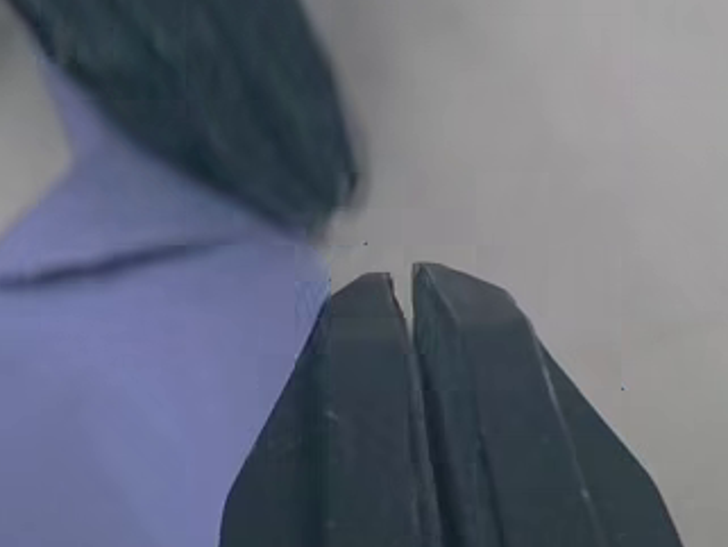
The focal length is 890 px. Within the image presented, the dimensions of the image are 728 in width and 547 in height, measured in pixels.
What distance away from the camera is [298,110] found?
0.11 metres

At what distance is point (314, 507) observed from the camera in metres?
0.07

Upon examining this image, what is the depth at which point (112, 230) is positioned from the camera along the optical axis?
0.12 meters

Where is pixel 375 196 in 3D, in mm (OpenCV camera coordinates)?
(1, -10, 118)

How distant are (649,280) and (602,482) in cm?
4.8

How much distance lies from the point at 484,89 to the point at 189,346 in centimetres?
5.6

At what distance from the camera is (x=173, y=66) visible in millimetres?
105

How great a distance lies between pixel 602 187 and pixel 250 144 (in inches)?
1.82

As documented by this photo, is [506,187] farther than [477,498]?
Yes

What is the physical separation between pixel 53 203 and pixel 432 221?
52mm

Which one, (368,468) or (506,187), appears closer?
(368,468)

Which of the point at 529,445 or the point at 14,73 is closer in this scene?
the point at 529,445

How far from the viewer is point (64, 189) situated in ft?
0.40

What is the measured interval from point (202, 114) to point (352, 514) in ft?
0.20

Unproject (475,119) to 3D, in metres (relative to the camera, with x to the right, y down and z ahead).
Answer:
(0.016, -0.022, 0.124)

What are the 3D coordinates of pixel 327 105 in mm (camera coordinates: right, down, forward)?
(-5, -22, 113)

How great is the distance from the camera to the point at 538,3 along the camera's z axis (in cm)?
13.7

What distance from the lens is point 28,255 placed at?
4.62 inches

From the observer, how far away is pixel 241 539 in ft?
0.21

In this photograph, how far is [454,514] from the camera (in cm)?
6.4
